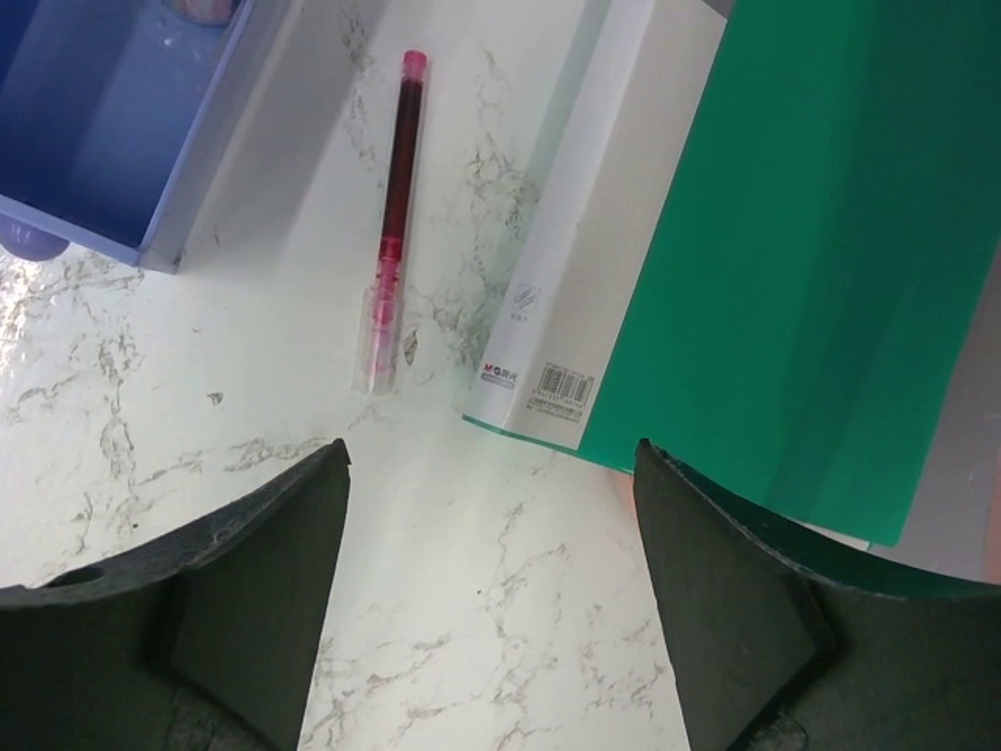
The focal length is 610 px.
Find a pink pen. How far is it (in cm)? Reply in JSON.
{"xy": [380, 316], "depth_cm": 25.4}
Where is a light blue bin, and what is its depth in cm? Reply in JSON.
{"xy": [122, 94], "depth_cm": 21.9}
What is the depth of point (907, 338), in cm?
30.5
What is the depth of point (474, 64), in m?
0.262
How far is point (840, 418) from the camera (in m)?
0.299
